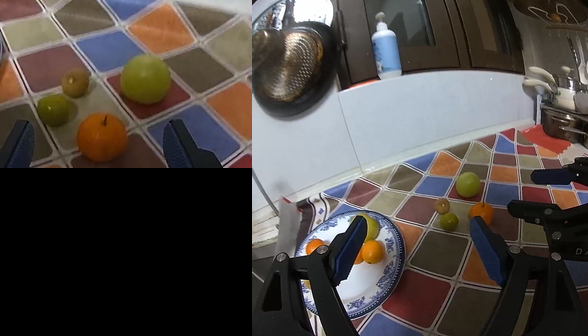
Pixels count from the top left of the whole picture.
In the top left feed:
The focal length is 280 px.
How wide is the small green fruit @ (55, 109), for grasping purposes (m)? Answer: The small green fruit @ (55, 109): about 0.028 meters.
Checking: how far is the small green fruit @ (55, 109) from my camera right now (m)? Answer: Looks like 0.244 meters.
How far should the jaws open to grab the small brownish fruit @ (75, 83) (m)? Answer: Around 0.028 meters, I'd say.
